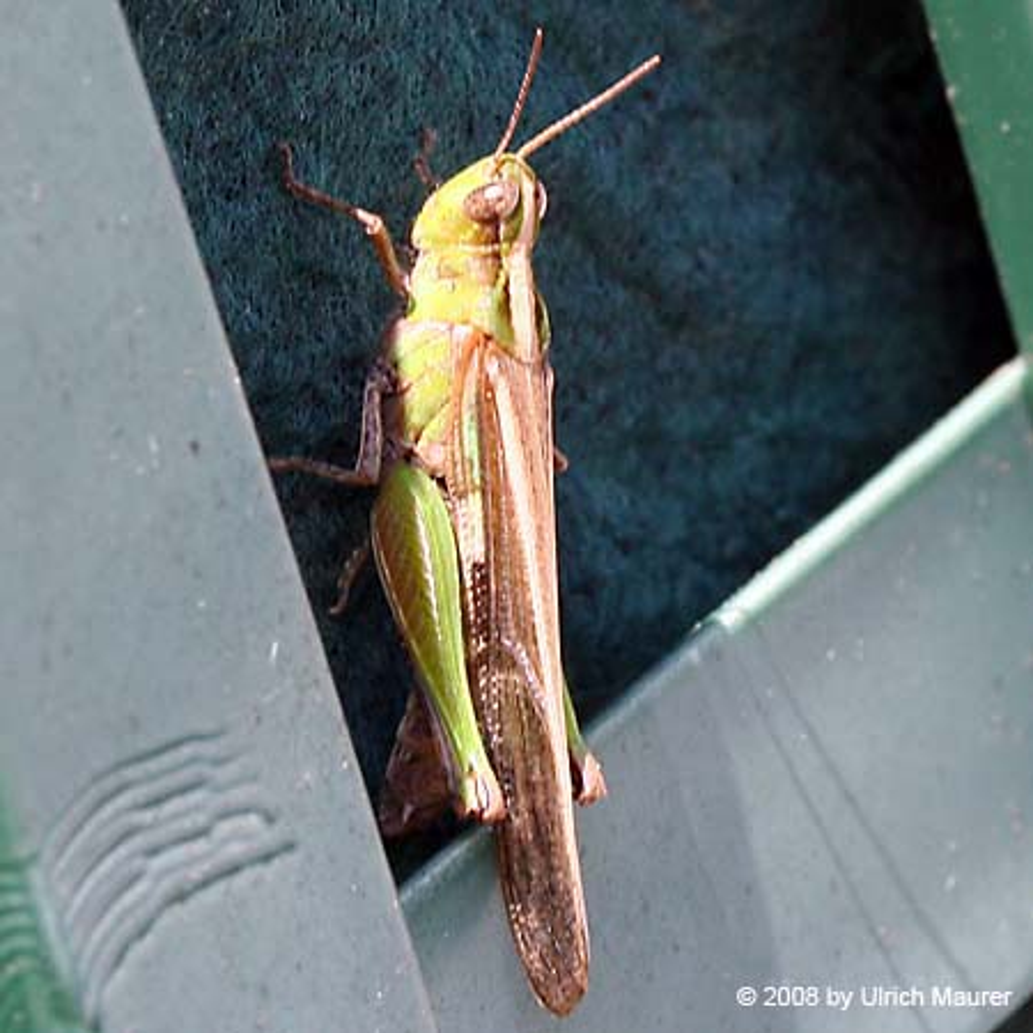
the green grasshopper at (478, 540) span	5.0 centimetres
